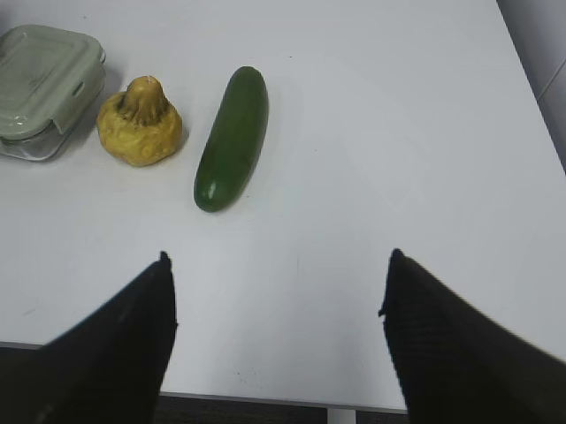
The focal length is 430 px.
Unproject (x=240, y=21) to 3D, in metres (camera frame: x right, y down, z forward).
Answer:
(-0.057, -0.227, 0.567)

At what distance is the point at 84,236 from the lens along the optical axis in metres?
0.377

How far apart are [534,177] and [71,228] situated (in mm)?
444

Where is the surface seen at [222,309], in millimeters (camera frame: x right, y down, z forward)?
(-50, 91, 346)

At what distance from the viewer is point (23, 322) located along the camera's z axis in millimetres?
332

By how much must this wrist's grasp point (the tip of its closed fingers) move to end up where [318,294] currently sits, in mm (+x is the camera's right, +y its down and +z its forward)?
(29, 56, 236)

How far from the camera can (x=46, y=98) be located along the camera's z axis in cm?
38.7

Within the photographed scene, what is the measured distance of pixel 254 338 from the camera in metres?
0.335

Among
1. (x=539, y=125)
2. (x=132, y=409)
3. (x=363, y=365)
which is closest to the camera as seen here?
(x=132, y=409)

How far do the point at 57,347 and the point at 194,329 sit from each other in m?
0.273

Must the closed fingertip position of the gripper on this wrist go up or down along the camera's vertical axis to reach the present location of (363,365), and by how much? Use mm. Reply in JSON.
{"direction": "down", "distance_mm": 102}

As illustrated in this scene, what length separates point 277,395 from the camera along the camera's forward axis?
0.313m

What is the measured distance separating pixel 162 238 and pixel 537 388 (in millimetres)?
348

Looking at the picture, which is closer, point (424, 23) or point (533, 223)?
point (533, 223)

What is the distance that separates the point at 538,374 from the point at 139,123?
1.199 feet

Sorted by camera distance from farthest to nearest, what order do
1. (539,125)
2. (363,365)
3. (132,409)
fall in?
(539,125) > (363,365) > (132,409)

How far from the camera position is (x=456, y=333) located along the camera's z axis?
81 millimetres

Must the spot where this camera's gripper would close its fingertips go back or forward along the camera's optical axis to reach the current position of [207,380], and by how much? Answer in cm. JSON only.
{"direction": "forward", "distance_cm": 19.5}

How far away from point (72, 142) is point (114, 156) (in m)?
0.066

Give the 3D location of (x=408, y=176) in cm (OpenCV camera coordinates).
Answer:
(12.3, -2.0, 43.3)

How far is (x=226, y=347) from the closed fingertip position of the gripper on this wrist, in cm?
23.1

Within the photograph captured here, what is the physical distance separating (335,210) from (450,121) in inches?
7.13

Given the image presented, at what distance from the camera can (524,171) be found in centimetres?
44.3

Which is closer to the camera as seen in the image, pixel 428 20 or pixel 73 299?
pixel 73 299

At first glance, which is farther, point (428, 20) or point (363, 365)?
point (428, 20)

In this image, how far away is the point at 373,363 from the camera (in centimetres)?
32.9

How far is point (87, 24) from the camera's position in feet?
1.793
